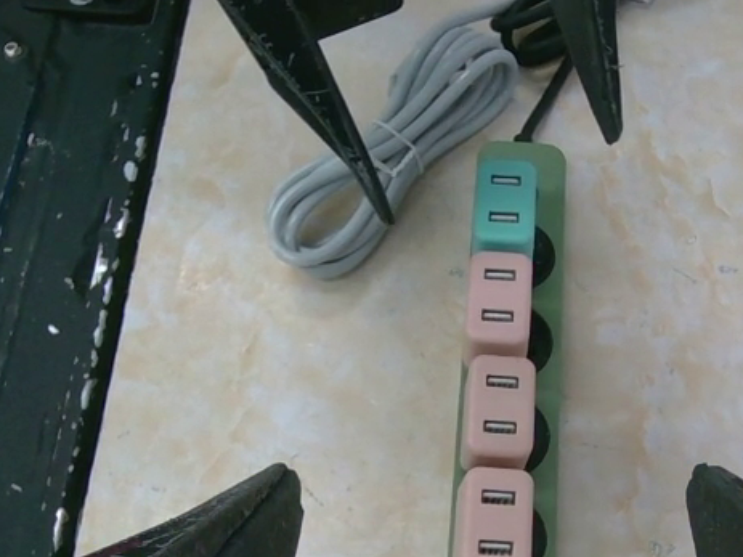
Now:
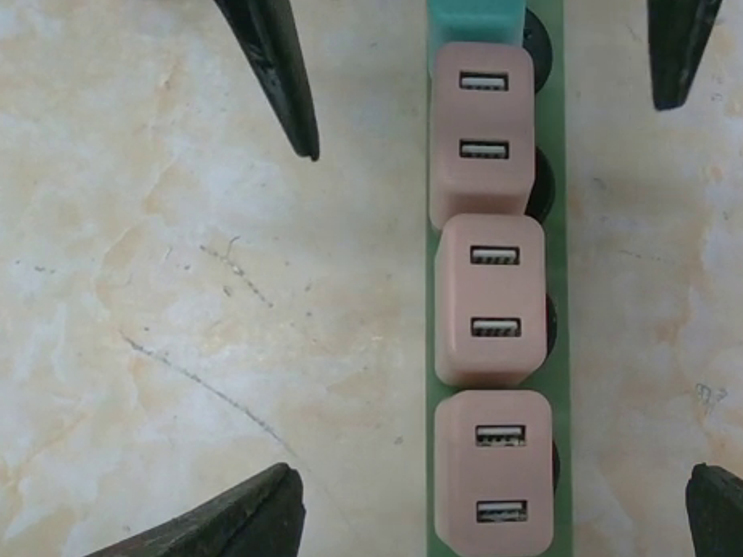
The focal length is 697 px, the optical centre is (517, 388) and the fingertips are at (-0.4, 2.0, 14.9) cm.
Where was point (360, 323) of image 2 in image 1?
[388, 513]
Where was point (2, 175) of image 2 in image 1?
[132, 424]
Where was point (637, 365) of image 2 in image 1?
[602, 530]
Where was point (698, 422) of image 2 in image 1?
out of view
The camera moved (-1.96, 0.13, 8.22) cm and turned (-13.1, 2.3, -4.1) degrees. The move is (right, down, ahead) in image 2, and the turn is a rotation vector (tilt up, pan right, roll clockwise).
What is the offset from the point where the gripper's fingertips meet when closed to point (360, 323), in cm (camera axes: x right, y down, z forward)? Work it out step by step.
Match in image 1: (388, 513)
Lens distortion: small
With the camera's turn undone = (388, 513) rotated by (13.1, -2.3, 4.1) degrees = (358, 342)
Shift in y = 342 - 323 = 19 px
Pixels from centre = 342 - 388 = -46 px
Depth = (focal length * move down - pixels from centre * move ahead) / shift = (697 * 0.13 - (-46) * 8.22) / 19 = (90.61 - (-378.12)) / 19 = 468.73 / 19 = 24.7 cm
Right of the camera = (x - centre x) * depth / focal length = (360 - 517) * 24.7 / 697 = -5.6 cm
Down from the camera = (y - centre y) * depth / focal length = (323 - 388) * 24.7 / 697 = -2.3 cm
From the fingertips = (right, down, depth) - fingertips = (-5.6, -2.3, 24.7) - (-0.4, 2.0, 14.9) = (-5.2, -4.3, 9.8) cm
Would closing now pinch that exact spot? no
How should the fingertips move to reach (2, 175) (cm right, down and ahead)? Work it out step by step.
Match in image 1: (132, 424)
Lens distortion: small
With the camera's turn undone = (132, 424) rotated by (13.1, -2.3, 4.1) degrees = (91, 232)
Shift in x = 91 - 2 = 89 px
Pixels from centre = 91 - 517 = -426 px
Depth = (focal length * move right - pixels from centre * move ahead) / shift = (697 * (-1.96) - (-426) * 8.22) / 89 = (-1366.12 - (-3501.72)) / 89 = 2135.6 / 89 = 24.0 cm
Right of the camera ≈ -18.1 cm
Down from the camera ≈ -7.4 cm
From the fingertips = (right, down, depth) - fingertips = (-18.1, -7.4, 24.0) - (-0.4, 2.0, 14.9) = (-17.7, -9.4, 9.1) cm
Would closing now pinch that exact spot? no
